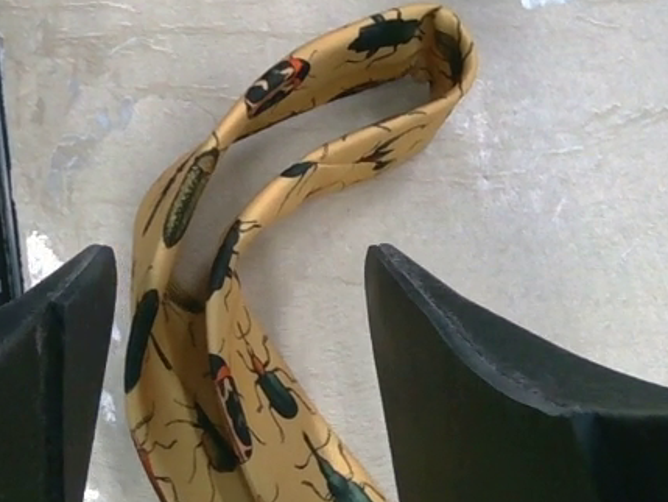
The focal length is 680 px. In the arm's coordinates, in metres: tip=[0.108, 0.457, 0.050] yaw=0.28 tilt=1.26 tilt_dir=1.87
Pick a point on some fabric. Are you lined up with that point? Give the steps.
Fabric: at (263, 485)
Spot straight below the gripper: (244, 282)
Gap right in the image ≈ 0.004 m
Gap up in the image ≈ -0.048 m
Image right, in the arm's axes = (cos(yaw), sin(yaw)) = (cos(0.28), sin(0.28)) = (0.961, 0.276)
Image up, in the arm's axes = (-sin(yaw), cos(yaw)) = (-0.276, 0.961)
Move = gap right * image right + gap up * image up = 0.004 * (0.961, 0.276) + (-0.048) * (-0.276, 0.961) = (0.017, -0.045) m
New position = tip + move = (0.108, 0.457) + (0.017, -0.045) = (0.125, 0.412) m
Distance to move = sqrt(0.017^2 + (-0.045)^2) = 0.048 m
Lined up (within 0.02 m)? 0.048 >= 0.02, so no
